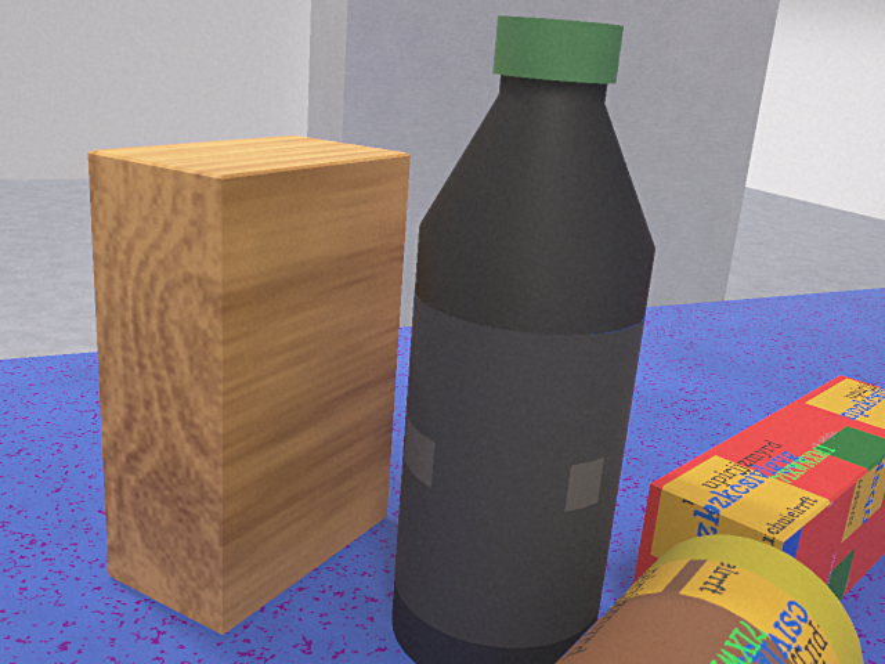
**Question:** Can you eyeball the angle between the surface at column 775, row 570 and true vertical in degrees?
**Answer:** 80 deg

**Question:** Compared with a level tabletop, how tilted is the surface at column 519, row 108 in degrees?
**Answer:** 63 deg

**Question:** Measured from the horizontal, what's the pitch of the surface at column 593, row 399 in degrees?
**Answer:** 90 deg

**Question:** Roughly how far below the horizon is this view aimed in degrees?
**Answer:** 18 deg

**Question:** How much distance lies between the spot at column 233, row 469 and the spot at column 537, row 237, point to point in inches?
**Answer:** 4 in

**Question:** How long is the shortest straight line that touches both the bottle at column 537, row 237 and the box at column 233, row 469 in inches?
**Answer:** 1 in

